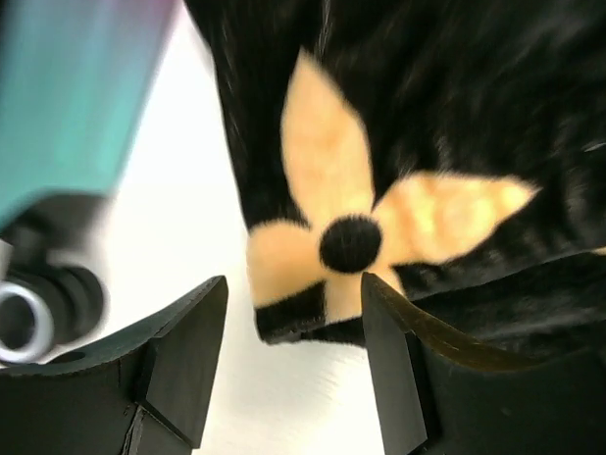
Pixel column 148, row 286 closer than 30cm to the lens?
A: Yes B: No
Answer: A
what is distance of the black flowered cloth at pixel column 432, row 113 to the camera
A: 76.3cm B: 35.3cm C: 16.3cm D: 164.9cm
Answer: C
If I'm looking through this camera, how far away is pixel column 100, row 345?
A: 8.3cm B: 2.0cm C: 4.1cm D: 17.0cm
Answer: A
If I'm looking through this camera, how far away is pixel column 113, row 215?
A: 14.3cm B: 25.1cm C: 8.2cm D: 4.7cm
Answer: B
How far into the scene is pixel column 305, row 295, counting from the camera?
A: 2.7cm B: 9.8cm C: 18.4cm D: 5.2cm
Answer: C
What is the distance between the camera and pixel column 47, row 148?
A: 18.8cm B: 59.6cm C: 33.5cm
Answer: A
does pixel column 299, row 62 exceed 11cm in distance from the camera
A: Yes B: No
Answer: A
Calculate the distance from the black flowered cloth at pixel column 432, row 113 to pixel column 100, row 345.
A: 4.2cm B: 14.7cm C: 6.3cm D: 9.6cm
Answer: B
